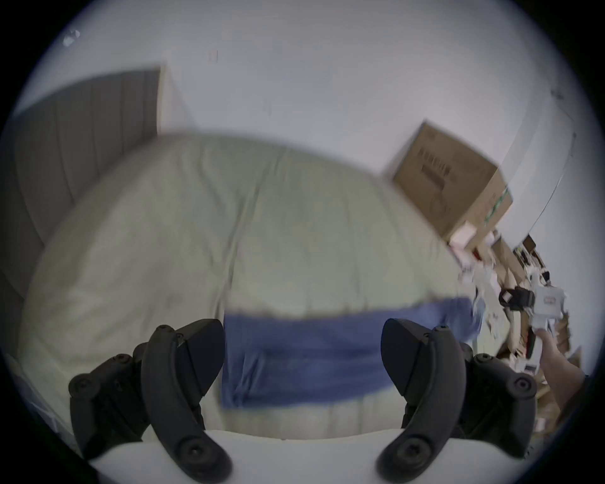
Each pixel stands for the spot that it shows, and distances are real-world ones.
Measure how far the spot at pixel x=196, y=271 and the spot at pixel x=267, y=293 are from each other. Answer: ~12.9 centimeters
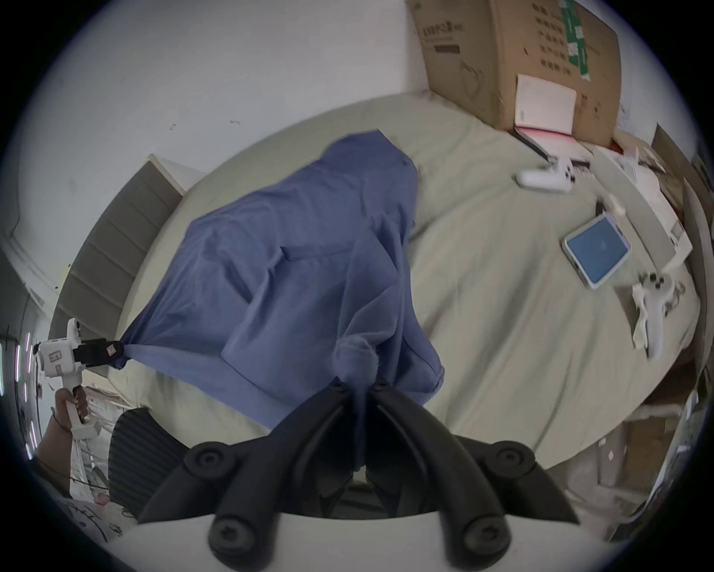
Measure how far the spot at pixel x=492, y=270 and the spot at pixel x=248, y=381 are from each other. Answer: ~29.8 centimeters
